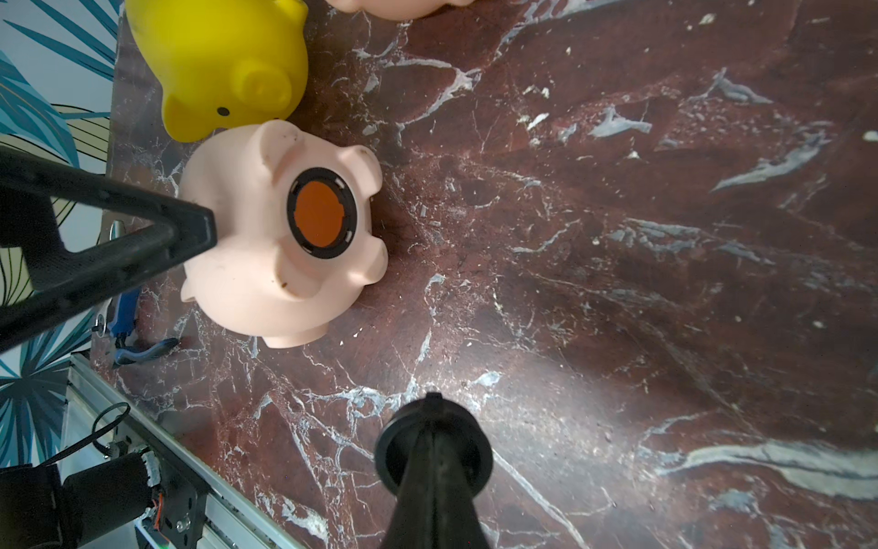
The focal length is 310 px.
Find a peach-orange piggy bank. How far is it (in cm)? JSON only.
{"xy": [285, 187], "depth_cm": 14.8}
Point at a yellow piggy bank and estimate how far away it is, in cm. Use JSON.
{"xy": [223, 52], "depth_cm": 18.8}
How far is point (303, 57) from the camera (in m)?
0.228
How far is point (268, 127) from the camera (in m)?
0.144
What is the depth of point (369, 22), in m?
0.228
